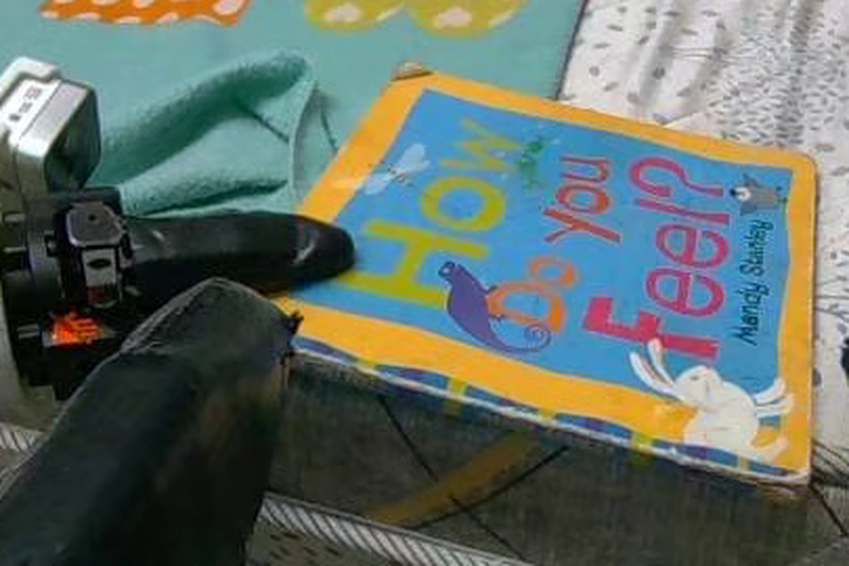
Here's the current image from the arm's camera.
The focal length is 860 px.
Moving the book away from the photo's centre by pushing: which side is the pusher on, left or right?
Left
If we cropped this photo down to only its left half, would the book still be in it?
No
